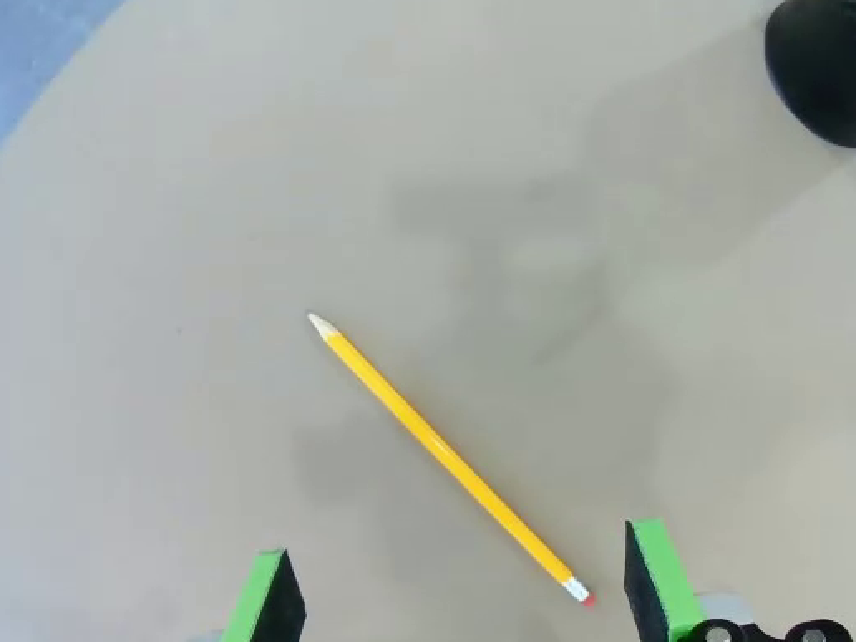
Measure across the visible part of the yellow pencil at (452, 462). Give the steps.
Real size ≈ 18.9 cm
Edges: (309, 314), (590, 604)
Size in pixels = √((590 − 309)² + (604 − 314)²) = 404 px
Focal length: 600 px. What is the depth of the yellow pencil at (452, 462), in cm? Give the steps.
Depth = focal length × real size / size in pixels = 600 × 18.9 / 404 = 28.1 cm
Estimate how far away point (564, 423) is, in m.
0.261
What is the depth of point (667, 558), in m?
0.119
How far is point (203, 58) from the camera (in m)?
0.249
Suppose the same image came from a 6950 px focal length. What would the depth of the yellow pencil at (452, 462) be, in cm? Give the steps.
Depth = focal length × real size / size in pixels = 6950 × 18.9 / 404 = 325.1 cm
